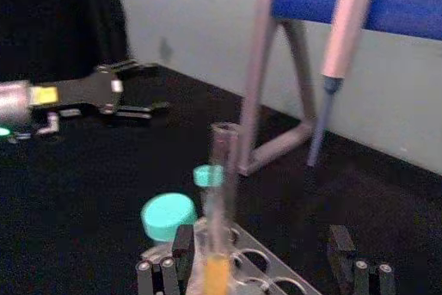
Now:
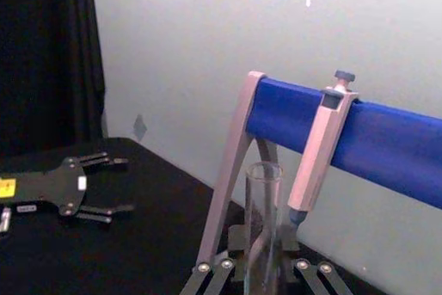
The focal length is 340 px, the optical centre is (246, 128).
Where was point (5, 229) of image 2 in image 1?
[55, 130]
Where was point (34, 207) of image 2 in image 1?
[77, 111]
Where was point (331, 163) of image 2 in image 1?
[366, 27]
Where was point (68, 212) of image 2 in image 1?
[107, 111]
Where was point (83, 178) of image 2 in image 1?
[117, 82]
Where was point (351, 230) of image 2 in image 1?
[388, 113]
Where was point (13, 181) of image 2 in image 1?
[53, 88]
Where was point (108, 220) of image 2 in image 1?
[147, 116]
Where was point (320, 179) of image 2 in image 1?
[355, 44]
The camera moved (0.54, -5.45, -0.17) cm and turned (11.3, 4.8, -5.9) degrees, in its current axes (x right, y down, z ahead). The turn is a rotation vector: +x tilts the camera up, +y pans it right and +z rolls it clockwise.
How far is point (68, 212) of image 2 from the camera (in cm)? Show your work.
In image 1: (107, 111)
Lens distortion: small
Corrected for the turn = (107, 111) rotated by (-11.3, -4.8, 5.9) degrees = (71, 163)
Disparity in y = 163 - 212 = -49 px
Pixels from centre = 163 - 128 = 35 px
Depth = (focal length * move down - pixels from centre * move ahead) / disparity = (340 * (-5.45) - 35 * (-0.17)) / (-49) = (-1853 - (-5.95)) / (-49) = -1847.05 / (-49) = 37.7 cm
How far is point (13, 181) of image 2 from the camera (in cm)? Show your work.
In image 1: (53, 88)
Lens distortion: small
Corrected for the turn = (53, 88) rotated by (-11.3, -4.8, 5.9) degrees = (17, 133)
Disparity in y = 133 - 181 = -48 px
Pixels from centre = 133 - 128 = 5 px
Depth = (focal length * move down - pixels from centre * move ahead) / disparity = (340 * (-5.45) - 5 * (-0.17)) / (-48) = (-1853 - (-0.85)) / (-48) = -1852.15 / (-48) = 38.6 cm
